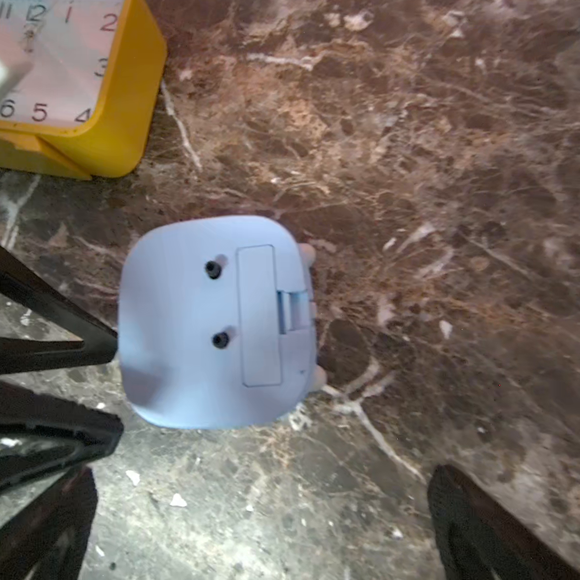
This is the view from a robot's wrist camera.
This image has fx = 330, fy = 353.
Align with the yellow alarm clock: left or right? Use a full sentence.
The side of the gripper that the yellow alarm clock is on is the left.
According to the camera on the gripper, do we move up or down to point at the yellow alarm clock? Use a full sentence.
In this camera frame, the fingers aim at the yellow alarm clock once they move up.
What advance is still needed to bring the fingertips level with the yellow alarm clock? [mm] Use a full sentence.
The along-axis distance from the fingertips to the yellow alarm clock works out to 143 millimeters.
